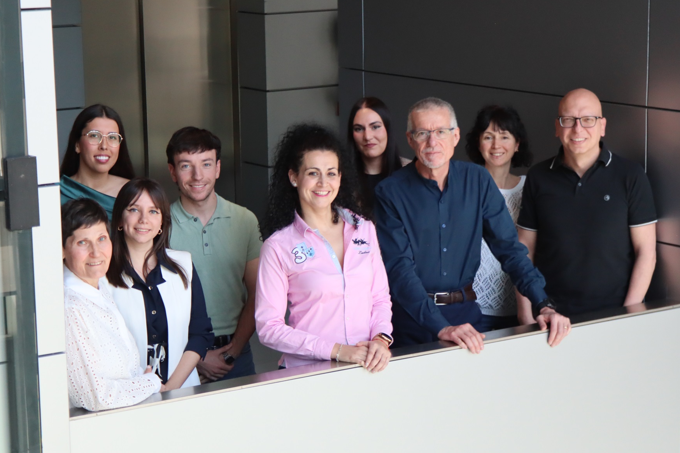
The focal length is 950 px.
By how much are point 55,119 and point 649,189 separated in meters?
2.71

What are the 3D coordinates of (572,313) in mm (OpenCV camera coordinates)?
(1098, 412, 4511)

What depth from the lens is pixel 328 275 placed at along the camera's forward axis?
148 inches

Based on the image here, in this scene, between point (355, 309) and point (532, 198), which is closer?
point (355, 309)

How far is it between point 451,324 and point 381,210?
0.59m

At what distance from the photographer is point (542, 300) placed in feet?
13.5

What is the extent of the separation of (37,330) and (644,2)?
3063mm

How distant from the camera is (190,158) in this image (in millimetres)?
4296

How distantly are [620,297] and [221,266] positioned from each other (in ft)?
6.16

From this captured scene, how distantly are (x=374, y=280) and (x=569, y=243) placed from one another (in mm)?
1095

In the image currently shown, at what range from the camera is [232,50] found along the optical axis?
935 cm

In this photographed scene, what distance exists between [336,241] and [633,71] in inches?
69.0

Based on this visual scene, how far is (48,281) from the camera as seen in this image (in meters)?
3.10

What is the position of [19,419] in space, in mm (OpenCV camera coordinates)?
(-1045, 631, 3114)

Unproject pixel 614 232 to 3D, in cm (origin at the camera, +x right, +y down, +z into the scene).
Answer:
(126, 3, 439)

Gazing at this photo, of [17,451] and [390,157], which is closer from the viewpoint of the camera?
[17,451]

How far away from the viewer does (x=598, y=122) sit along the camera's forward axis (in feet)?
14.2

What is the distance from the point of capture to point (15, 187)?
118 inches

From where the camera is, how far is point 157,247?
12.7ft

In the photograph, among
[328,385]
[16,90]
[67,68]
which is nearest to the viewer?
[16,90]

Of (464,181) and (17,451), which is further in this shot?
(464,181)

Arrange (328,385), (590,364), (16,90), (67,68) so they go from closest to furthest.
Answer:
1. (16,90)
2. (328,385)
3. (590,364)
4. (67,68)

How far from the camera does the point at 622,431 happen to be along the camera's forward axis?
14.5ft
